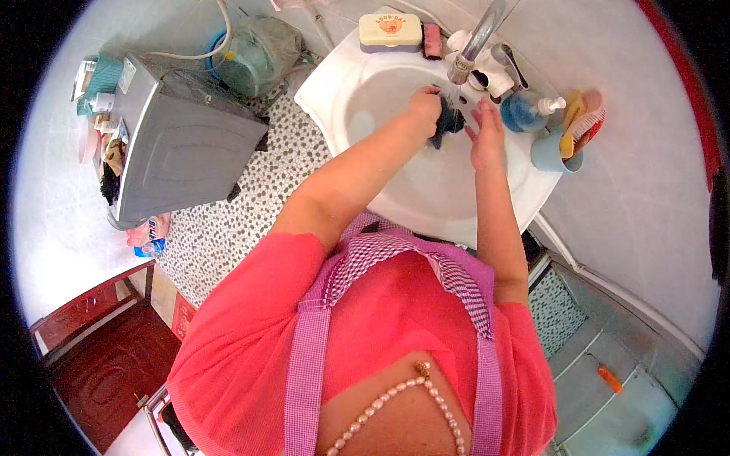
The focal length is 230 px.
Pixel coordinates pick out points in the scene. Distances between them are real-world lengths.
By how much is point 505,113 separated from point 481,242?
0.949 feet

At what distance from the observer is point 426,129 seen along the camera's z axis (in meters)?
0.336

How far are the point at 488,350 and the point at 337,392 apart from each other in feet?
0.465

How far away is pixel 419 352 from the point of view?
0.175 meters

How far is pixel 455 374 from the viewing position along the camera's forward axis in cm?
16.4

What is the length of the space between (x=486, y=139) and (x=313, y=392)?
408 millimetres

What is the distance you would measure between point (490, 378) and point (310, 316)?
168mm

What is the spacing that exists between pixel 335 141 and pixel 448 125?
10.12 inches

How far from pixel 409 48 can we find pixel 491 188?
0.357 meters

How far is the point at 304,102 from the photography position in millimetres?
458

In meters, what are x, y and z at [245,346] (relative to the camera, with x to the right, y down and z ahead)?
(-0.092, 0.091, 0.136)

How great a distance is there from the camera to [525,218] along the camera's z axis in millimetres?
474

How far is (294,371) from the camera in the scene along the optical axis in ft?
0.448

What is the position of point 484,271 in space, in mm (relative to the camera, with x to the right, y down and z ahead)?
(157, 66, 291)

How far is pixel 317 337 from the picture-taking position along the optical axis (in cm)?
15.8

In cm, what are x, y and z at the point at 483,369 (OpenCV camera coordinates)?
(10.1, 13.1, 16.2)

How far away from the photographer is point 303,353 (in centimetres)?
14.7

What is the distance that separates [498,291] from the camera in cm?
28.5
